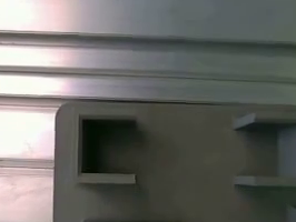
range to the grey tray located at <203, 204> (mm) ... 264
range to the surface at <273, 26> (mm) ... 290
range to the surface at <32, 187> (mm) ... 265
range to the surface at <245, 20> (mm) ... 289
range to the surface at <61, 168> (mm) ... 261
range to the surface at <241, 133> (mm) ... 272
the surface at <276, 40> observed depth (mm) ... 289
